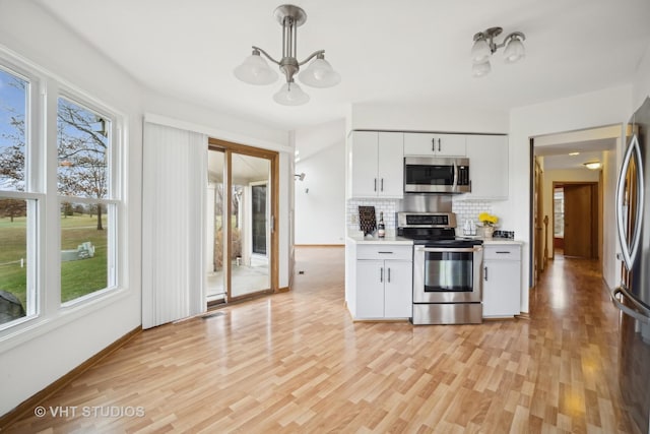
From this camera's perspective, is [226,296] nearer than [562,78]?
No

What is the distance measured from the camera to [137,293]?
288 cm

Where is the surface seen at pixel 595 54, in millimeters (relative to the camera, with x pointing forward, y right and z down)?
(2273, 2115, -1270)

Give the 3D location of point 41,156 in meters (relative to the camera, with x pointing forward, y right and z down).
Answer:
(1.89, -1.84, -0.40)

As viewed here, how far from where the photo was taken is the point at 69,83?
2.05 meters

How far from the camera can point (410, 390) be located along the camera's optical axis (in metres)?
1.95

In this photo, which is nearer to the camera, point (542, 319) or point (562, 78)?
point (562, 78)

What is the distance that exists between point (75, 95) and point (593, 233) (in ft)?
34.4

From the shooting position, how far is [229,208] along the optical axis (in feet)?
12.3

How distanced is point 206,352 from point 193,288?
1.02 m

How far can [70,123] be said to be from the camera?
7.19 feet

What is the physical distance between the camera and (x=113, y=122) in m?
2.62

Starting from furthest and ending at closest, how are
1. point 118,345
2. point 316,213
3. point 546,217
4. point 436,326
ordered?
point 316,213 > point 546,217 > point 436,326 > point 118,345

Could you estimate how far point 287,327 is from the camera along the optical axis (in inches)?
120

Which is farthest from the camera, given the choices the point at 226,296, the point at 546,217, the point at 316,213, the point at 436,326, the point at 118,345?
the point at 316,213

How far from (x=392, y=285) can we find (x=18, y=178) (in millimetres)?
3082

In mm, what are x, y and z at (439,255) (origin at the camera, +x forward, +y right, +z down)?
(3102, 1218, 411)

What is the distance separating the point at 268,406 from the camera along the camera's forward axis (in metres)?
1.79

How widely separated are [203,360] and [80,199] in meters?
1.58

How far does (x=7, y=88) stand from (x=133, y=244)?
149cm

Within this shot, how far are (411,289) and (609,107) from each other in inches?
104

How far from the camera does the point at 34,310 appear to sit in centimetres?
186

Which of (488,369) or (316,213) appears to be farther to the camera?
(316,213)
